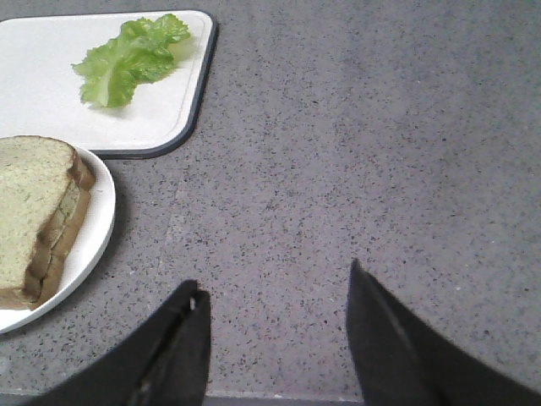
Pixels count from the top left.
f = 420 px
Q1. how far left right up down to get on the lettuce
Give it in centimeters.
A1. Left by 15.0 cm / up by 4.8 cm

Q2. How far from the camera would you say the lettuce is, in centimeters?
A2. Roughly 45.3 cm

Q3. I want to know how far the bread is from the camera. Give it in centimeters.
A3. Roughly 33.4 cm

